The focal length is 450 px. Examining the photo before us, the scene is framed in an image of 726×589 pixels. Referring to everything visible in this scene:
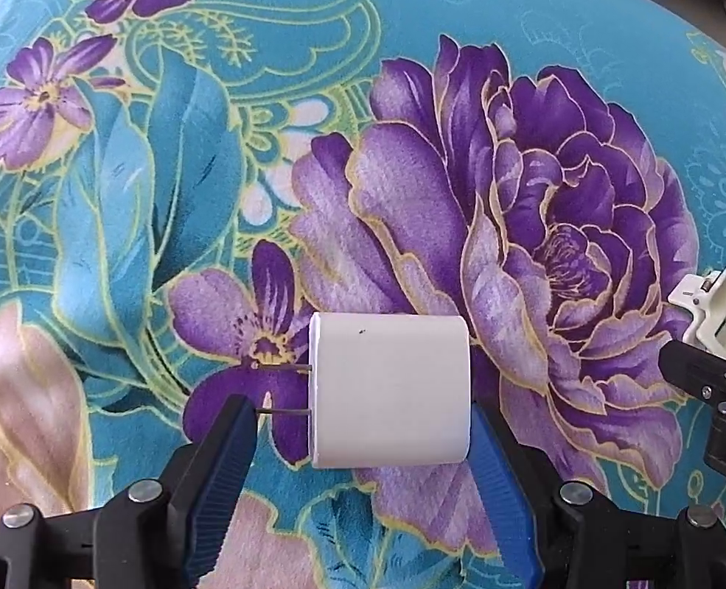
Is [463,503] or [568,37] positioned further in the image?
[568,37]

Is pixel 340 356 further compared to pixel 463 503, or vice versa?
pixel 463 503

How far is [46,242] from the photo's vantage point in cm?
13.8

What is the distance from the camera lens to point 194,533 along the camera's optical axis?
0.215 feet

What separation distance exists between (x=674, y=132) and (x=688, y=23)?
4.77 inches

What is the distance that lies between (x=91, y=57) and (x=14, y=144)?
0.053 m

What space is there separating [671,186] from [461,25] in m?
0.129

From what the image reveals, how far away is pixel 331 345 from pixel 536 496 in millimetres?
62

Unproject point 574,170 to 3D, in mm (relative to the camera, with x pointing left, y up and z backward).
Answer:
(-92, 53, -176)

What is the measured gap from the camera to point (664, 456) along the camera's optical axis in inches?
6.24

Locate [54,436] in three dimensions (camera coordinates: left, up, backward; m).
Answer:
(0.108, -0.051, -0.127)

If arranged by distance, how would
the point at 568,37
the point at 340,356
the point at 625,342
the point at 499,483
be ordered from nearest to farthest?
the point at 499,483 < the point at 340,356 < the point at 625,342 < the point at 568,37

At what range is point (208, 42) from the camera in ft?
0.543

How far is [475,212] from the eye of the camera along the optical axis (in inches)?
6.54

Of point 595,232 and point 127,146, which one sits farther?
point 595,232

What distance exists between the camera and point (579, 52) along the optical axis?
189mm

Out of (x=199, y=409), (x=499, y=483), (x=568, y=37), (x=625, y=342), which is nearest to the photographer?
(x=499, y=483)

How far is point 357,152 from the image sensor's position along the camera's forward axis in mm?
164

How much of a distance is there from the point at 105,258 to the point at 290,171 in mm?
74

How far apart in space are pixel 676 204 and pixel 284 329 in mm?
191

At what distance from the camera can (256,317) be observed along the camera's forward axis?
0.477ft

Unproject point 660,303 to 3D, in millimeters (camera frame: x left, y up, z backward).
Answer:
(-134, -5, -173)

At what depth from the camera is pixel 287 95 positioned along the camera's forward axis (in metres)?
0.165
